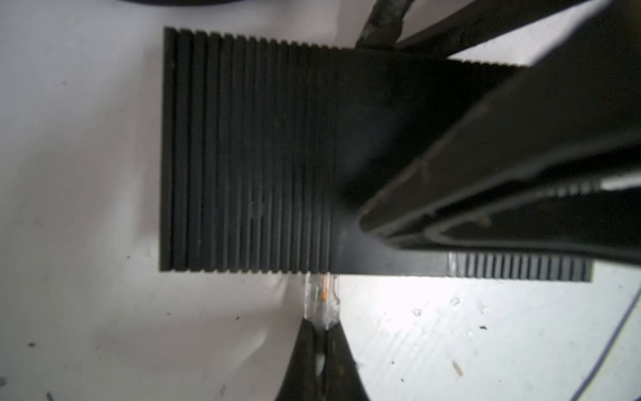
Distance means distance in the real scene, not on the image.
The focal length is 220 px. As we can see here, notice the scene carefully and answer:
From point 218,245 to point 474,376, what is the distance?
127 mm

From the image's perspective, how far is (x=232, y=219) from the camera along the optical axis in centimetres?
6.6

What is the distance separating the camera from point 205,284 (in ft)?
0.30

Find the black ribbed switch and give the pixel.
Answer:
(243,149)

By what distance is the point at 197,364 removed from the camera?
0.10 m

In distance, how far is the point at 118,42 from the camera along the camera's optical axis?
0.284 ft

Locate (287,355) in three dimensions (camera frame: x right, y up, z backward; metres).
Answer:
(-0.013, -0.064, -0.096)

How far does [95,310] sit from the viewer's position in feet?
0.30

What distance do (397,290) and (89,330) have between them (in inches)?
5.06

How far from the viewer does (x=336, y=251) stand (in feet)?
0.23

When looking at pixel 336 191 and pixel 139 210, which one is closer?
pixel 336 191

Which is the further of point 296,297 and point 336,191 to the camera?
point 296,297

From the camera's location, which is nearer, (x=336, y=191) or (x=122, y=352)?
(x=336, y=191)

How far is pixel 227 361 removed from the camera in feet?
0.31

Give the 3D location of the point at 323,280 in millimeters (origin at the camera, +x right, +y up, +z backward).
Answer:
(2, -29, -83)

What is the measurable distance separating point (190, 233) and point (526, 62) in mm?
148

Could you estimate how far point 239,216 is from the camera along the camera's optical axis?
0.220 feet

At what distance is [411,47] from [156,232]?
119 mm
